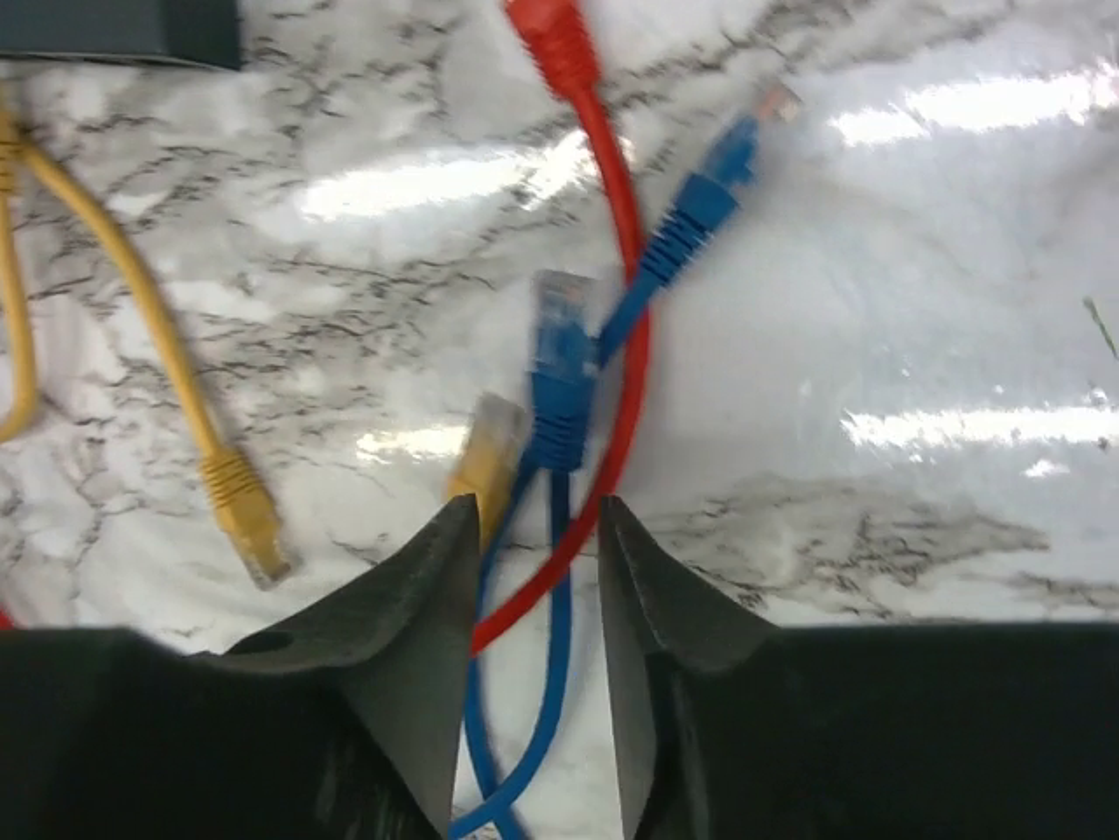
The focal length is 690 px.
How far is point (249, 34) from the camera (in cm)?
16.3
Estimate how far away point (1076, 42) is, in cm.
12.3
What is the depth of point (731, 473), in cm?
16.5
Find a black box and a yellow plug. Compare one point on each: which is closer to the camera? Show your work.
Black box: pixel (196, 34), depth ≈ 15.1 cm
Yellow plug: pixel (492, 454), depth ≈ 17.5 cm
Comparison: 15.1 < 17.5
Closer to the camera: black box
